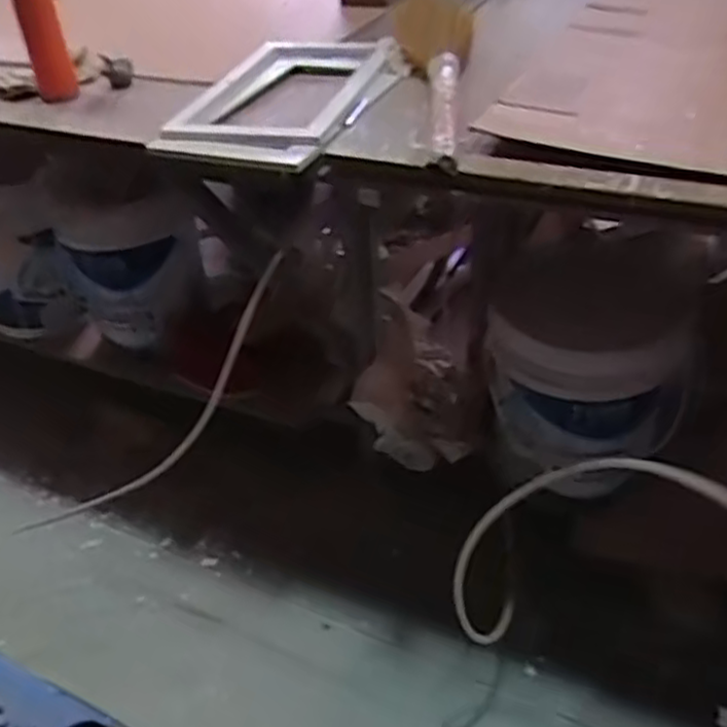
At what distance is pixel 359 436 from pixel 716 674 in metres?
0.77

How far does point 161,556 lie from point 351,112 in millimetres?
942

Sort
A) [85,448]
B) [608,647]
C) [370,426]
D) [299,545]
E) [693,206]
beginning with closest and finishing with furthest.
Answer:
[693,206] → [608,647] → [370,426] → [299,545] → [85,448]

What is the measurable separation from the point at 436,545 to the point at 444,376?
38.3 cm

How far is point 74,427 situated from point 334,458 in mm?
732

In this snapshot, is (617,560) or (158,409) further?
(158,409)

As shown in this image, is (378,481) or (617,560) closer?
(617,560)

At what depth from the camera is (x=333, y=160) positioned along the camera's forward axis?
3.396 feet

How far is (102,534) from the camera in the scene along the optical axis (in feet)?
5.20

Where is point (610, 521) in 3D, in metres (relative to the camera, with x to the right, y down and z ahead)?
(0.417, 0.268, 1.280)

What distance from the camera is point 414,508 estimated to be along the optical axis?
159.6cm

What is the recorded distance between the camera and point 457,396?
60.15 inches

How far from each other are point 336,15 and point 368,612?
1224 mm

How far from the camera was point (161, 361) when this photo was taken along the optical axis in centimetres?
163.2

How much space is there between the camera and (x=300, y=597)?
4.660 ft

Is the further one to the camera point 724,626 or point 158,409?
point 158,409

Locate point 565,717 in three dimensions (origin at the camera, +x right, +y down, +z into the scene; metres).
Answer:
(0.325, 0.570, 1.203)

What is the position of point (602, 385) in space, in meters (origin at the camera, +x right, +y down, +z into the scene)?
(0.351, 0.033, 1.127)

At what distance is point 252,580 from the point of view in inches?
57.62

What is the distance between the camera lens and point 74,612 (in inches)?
55.23

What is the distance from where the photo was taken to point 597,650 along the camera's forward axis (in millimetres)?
1358

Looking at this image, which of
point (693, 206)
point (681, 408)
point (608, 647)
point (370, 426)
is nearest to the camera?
point (693, 206)

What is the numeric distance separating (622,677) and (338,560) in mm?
630
